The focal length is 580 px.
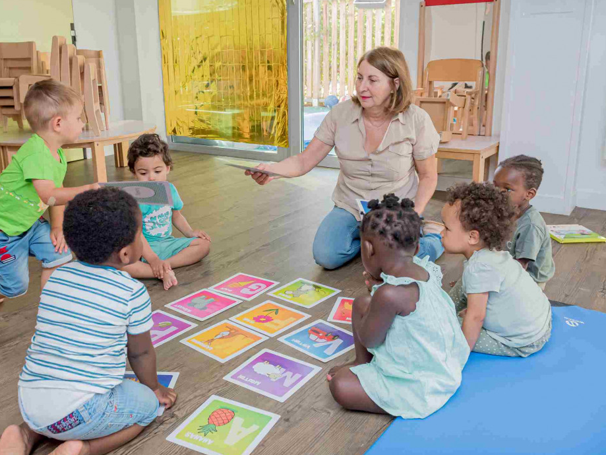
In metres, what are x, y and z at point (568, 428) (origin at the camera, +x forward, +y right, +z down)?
(1.57, 0.71, 0.54)

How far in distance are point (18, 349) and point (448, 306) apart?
148 centimetres

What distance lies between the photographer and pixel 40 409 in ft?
4.46

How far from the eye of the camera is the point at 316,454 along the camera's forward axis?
1510mm

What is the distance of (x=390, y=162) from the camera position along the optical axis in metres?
2.72

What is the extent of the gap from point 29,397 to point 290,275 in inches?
57.9

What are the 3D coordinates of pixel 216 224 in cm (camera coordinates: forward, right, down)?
(353, -53, -2)

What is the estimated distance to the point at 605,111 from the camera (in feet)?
11.9

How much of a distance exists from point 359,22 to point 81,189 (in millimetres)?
3356

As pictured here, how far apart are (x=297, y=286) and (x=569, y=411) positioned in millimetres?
1221

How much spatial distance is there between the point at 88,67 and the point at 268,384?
122 inches

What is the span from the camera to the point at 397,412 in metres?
1.63

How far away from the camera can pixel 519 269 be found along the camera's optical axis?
6.06 ft

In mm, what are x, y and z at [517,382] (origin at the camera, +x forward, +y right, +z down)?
(1778, 649, 469)

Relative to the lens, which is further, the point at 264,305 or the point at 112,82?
the point at 112,82

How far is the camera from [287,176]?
2.71 meters

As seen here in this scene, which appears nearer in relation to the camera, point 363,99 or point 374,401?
point 374,401

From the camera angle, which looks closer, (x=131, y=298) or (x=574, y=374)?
(x=131, y=298)

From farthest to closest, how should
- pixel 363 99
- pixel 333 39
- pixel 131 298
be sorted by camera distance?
1. pixel 333 39
2. pixel 363 99
3. pixel 131 298

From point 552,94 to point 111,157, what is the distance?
4076 millimetres

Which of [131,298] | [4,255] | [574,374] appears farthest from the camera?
[4,255]

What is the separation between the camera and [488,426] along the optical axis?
62.2 inches

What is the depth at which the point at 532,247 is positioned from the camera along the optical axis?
228 centimetres
